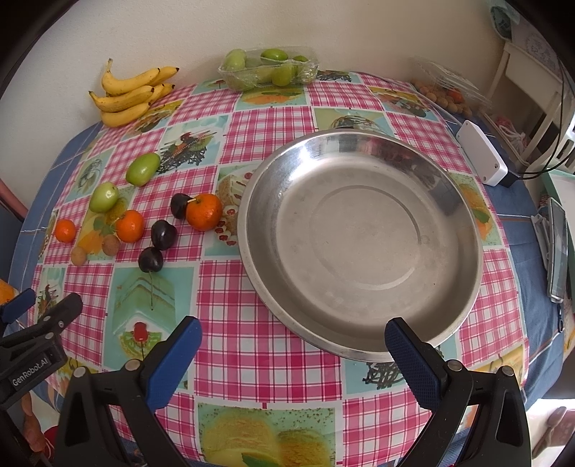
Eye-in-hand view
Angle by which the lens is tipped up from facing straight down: 28°
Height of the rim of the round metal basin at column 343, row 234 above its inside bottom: 3.1 centimetres
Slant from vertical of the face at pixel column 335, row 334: 26°
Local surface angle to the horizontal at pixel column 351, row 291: 1°
